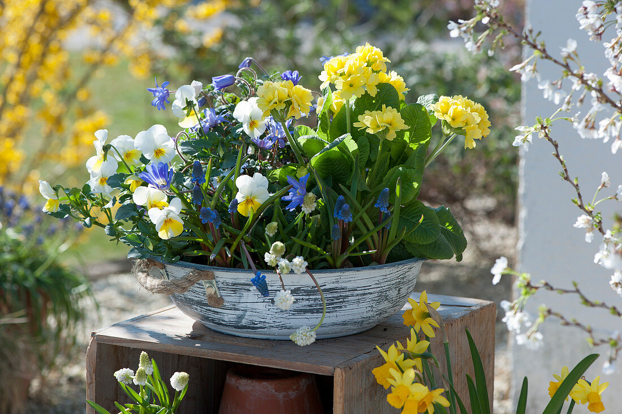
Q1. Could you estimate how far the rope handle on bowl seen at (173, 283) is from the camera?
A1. It's about 1086 mm away.

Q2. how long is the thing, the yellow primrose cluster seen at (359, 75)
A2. I make the yellow primrose cluster seen at (359, 75) about 91 mm.

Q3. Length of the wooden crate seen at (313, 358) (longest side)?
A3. Roughly 490 mm at its longest.

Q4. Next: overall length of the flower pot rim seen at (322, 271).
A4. close to 307 mm

